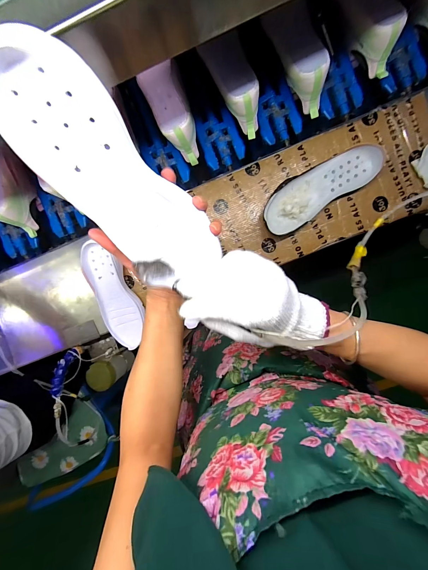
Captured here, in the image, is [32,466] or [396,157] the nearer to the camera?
[396,157]

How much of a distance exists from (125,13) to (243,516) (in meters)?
0.762

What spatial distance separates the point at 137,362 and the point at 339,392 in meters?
0.248

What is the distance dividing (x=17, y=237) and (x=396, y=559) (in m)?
0.822

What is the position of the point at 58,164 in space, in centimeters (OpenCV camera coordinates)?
(-13.3, -10.3, 21.9)

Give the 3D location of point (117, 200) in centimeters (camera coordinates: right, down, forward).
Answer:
(-9.6, -8.5, 25.6)

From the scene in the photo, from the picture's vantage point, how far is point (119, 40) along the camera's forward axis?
510 mm

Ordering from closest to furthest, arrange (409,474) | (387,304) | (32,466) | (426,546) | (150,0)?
(426,546) < (409,474) < (150,0) < (32,466) < (387,304)

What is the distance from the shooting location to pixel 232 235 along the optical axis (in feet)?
1.932

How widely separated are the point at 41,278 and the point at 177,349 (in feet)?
1.580

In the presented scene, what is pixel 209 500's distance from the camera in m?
0.191

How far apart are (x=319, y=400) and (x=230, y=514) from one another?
0.393 feet

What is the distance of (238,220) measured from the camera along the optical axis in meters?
0.585

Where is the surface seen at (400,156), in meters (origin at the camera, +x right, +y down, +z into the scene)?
(0.393, -0.271, 0.541)

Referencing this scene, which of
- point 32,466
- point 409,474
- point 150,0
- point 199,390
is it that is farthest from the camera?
point 32,466

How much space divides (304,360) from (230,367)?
4.22 inches

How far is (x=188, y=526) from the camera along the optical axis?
0.177 m

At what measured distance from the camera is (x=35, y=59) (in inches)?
7.06

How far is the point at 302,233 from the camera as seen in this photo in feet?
1.910

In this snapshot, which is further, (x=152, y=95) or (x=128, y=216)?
(x=152, y=95)

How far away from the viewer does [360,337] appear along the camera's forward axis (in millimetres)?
280

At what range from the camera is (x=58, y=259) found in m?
0.625

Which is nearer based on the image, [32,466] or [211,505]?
[211,505]
